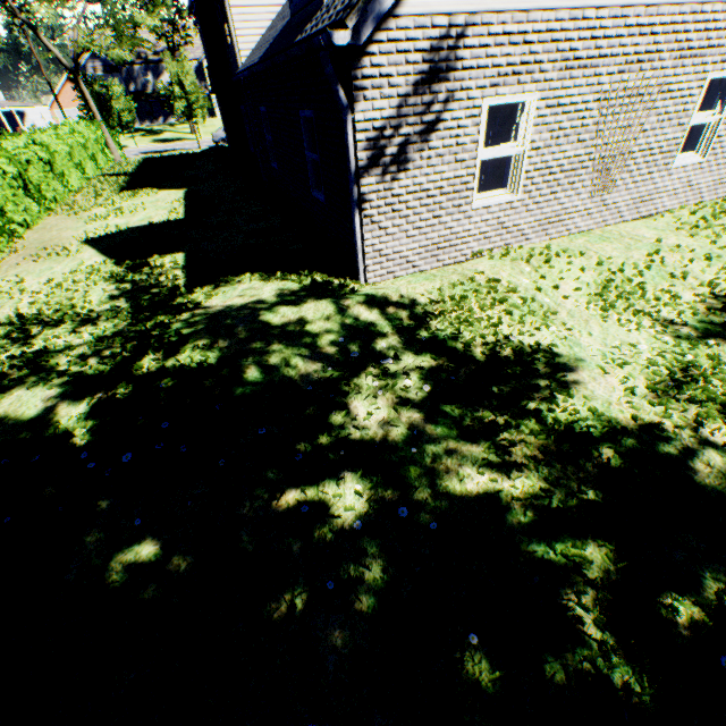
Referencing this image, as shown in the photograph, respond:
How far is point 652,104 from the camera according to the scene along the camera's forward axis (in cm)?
668

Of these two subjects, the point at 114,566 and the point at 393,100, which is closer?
the point at 114,566

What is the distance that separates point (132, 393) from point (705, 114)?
39.6ft

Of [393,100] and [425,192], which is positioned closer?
[393,100]

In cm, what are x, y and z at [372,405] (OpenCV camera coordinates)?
(11, 49, 418)

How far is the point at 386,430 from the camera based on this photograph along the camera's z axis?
3.90m

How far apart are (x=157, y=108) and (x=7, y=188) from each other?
2190 inches

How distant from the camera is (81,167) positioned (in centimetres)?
1881

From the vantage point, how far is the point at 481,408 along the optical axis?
4.05 meters

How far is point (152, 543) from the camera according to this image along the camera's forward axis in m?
3.10

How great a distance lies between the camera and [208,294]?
6703 mm

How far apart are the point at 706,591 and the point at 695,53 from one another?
8865 millimetres

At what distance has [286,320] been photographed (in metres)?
5.13

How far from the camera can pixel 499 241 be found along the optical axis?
23.3 ft

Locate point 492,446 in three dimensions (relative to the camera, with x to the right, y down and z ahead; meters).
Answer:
(1.31, 0.84, 3.65)

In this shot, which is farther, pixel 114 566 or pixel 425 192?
pixel 425 192

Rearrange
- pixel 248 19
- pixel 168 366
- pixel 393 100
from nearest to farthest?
pixel 168 366, pixel 393 100, pixel 248 19

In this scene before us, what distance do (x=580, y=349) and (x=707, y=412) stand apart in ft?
4.56

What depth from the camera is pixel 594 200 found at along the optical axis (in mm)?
7449

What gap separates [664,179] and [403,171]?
638 centimetres

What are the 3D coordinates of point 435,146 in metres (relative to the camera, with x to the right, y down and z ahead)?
(1.12, -3.36, 5.64)

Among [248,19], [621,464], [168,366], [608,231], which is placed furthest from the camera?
[248,19]

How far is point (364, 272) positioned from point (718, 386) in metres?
5.00
